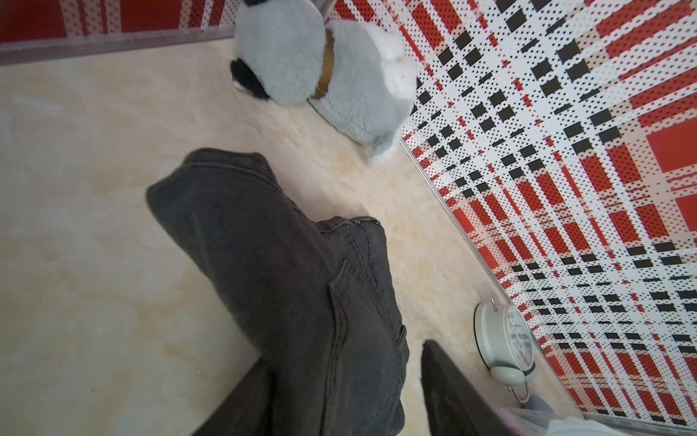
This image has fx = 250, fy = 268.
- Up or down from the gripper's aim in the wrist cam: how far to the grey-white plush toy at (325, 75)?
- 0.096 m up
- am i left of the grey-white plush toy at (325, 75)
- Nope
